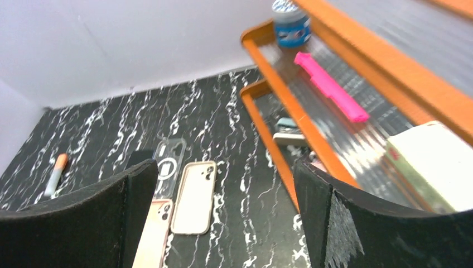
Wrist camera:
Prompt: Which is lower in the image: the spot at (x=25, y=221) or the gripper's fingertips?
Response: the spot at (x=25, y=221)

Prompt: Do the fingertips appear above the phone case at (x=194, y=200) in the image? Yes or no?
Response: yes

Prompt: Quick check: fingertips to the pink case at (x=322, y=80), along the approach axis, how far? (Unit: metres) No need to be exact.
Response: around 0.21 m

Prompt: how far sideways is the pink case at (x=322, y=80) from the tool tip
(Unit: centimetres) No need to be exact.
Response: 14 cm to the right

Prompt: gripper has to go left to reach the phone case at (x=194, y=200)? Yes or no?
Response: yes

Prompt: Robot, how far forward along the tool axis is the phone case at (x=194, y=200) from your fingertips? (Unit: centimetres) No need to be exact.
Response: around 13 cm

